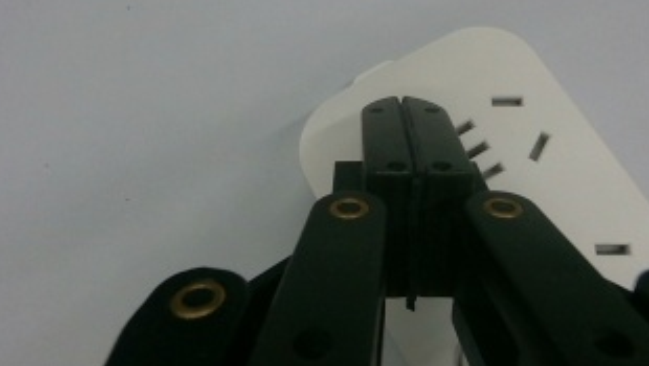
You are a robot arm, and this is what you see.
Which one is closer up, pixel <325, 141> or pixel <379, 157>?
Pixel <379, 157>

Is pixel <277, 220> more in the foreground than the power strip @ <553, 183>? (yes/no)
No

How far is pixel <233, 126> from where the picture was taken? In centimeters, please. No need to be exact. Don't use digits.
Fifteen centimetres

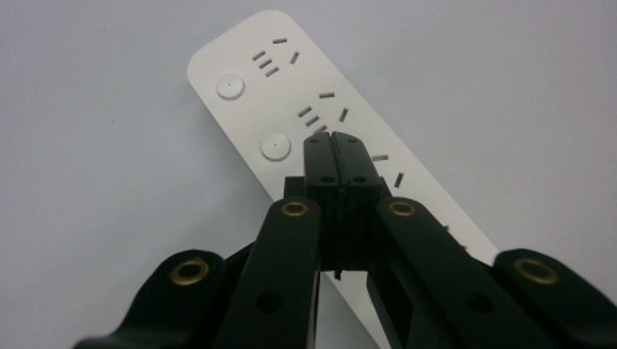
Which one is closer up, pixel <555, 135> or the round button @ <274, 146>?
The round button @ <274, 146>

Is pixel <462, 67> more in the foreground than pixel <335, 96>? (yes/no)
No

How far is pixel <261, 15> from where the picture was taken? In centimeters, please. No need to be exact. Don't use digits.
Eighteen centimetres

